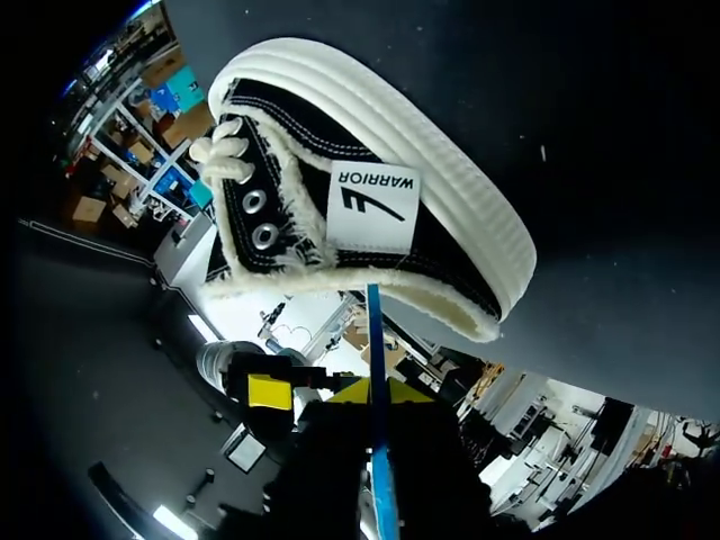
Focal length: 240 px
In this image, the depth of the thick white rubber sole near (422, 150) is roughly 0.086 meters.
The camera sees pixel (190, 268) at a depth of 3.013 meters.
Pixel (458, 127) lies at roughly 0.080 meters from the camera.
